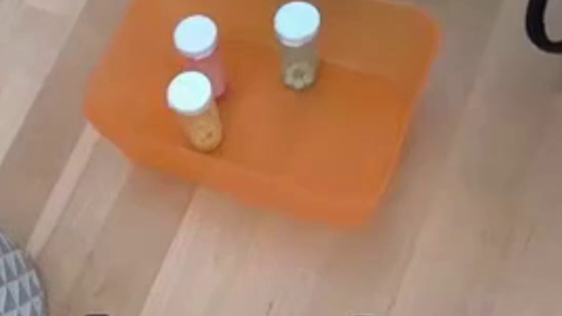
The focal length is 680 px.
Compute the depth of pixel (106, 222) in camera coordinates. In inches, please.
17.4 inches.

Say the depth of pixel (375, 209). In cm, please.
43.8 centimetres.

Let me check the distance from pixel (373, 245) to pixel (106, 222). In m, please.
0.172 metres.

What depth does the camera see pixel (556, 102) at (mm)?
462 millimetres.

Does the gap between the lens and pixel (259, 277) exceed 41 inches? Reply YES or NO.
NO.

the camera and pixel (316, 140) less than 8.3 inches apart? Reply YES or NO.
NO.

